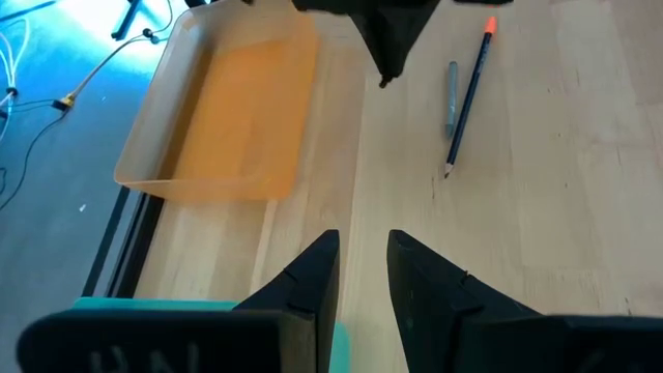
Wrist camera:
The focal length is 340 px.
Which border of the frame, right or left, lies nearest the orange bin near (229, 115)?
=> left
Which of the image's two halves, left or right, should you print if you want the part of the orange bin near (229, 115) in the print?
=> left
